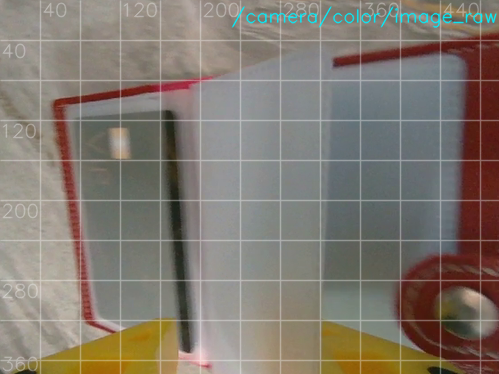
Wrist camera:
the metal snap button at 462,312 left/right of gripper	right
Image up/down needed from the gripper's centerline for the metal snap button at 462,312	up
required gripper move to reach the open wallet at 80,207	2.4in to the left; 0.3in up; 2.4in forward
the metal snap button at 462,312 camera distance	2.6in
